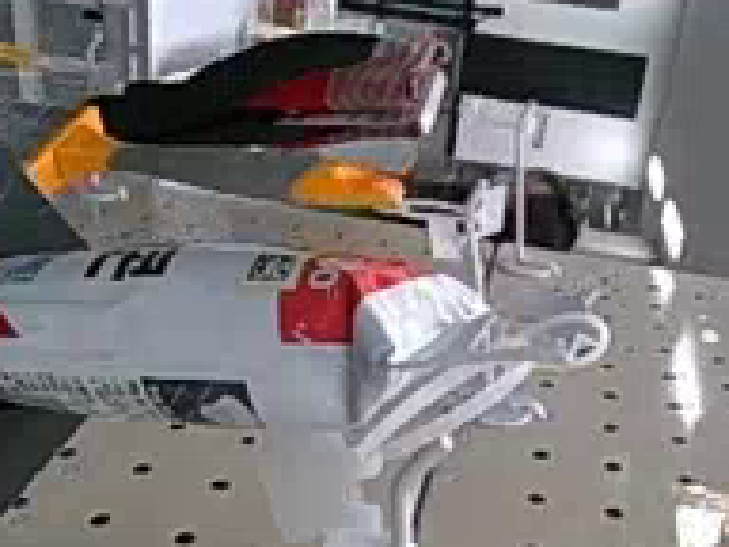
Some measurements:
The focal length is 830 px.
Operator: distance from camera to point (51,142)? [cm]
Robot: 34.2 centimeters from the camera.
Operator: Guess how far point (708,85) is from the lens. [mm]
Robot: Maybe 4225 millimeters.
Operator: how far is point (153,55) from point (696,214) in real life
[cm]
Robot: Around 336.6 centimeters.
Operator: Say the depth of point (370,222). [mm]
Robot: The camera is 550 millimeters from point (370,222).
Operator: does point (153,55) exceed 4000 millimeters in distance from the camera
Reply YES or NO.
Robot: NO
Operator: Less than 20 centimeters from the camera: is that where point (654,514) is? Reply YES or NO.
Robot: NO
